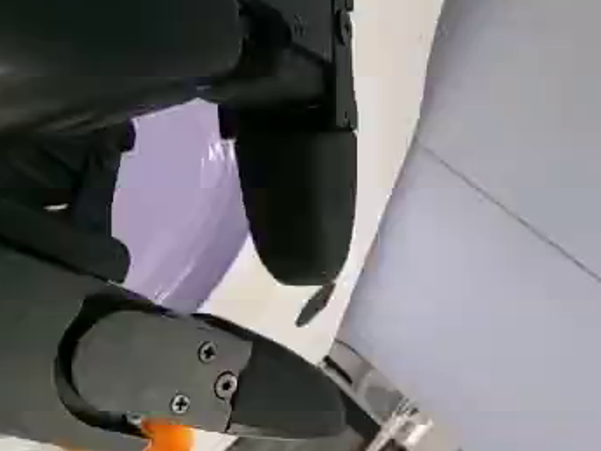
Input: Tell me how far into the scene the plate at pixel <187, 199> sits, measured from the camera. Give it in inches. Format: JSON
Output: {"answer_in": 14.3}
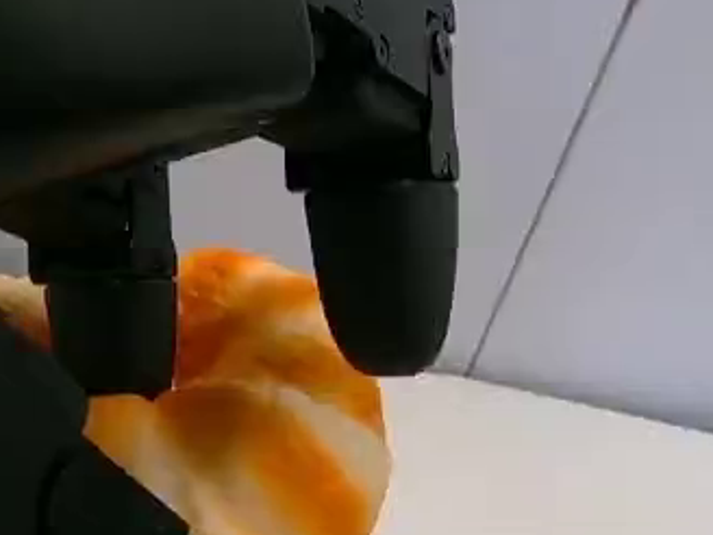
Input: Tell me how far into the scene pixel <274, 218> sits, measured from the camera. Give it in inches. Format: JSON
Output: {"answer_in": 19.6}
